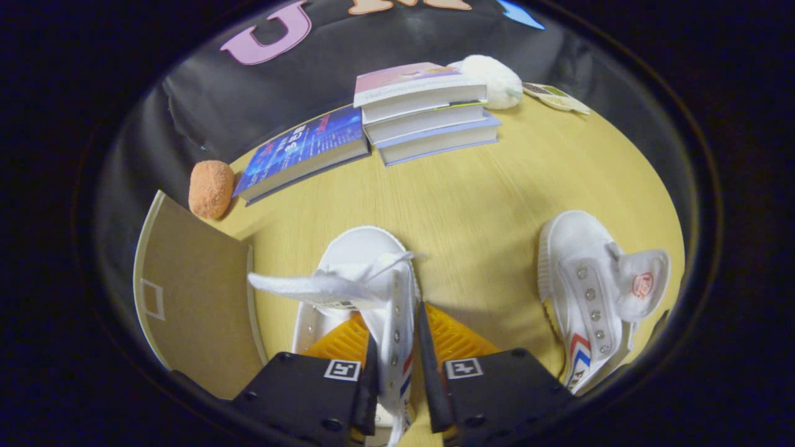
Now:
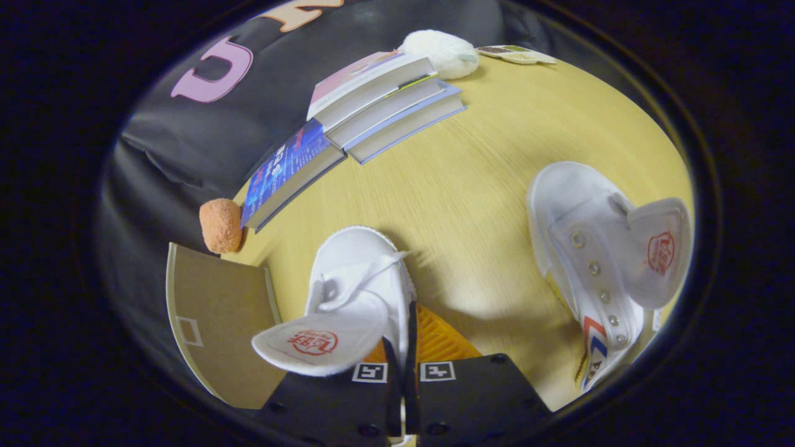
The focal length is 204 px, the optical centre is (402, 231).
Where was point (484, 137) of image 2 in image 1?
[508, 171]
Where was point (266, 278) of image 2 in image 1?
[248, 256]
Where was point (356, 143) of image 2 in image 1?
[390, 144]
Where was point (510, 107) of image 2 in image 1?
[536, 150]
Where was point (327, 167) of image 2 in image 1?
[347, 159]
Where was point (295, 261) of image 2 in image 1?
[287, 245]
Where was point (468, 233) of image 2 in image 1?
[480, 252]
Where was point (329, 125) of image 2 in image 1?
[371, 119]
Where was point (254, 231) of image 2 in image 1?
[245, 203]
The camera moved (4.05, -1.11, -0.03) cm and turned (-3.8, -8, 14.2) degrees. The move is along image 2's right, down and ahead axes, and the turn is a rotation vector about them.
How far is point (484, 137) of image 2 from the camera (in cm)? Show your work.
Same point in image 1: (508, 171)
Lens distortion: too large to triangulate
Estimated depth ≈ 18.5 cm
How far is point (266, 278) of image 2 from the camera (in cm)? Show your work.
Same point in image 1: (248, 256)
Lens distortion: too large to triangulate
Estimated depth ≈ 25.2 cm
